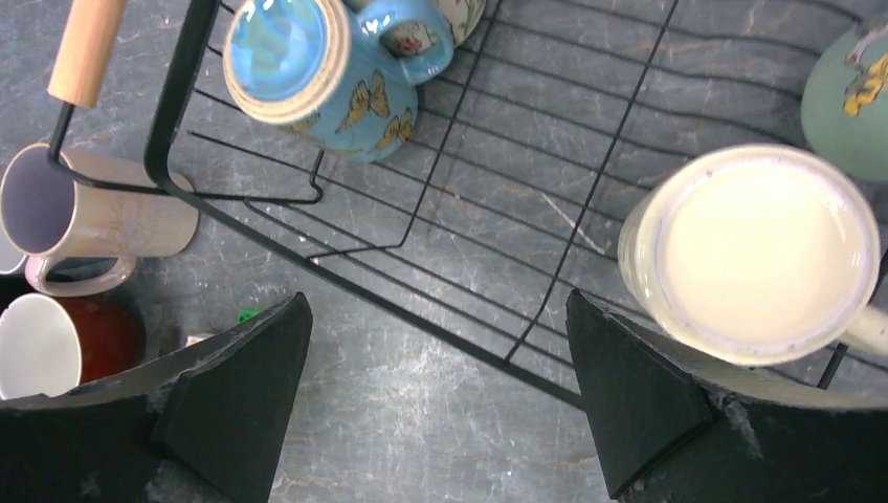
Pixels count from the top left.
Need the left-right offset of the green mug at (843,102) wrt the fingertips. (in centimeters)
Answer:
Right by 21.4 cm.
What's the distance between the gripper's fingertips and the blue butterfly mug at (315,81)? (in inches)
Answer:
Roughly 6.2 in.
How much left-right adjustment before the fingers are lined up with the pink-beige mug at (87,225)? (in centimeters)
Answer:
Left by 26.5 cm.
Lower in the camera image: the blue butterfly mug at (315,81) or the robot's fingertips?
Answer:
The robot's fingertips.
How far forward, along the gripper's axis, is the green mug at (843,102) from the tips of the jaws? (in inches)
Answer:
Roughly 5.1 in.
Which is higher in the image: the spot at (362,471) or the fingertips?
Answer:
The fingertips.
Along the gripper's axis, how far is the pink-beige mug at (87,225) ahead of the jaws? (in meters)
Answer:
Roughly 0.147 m.
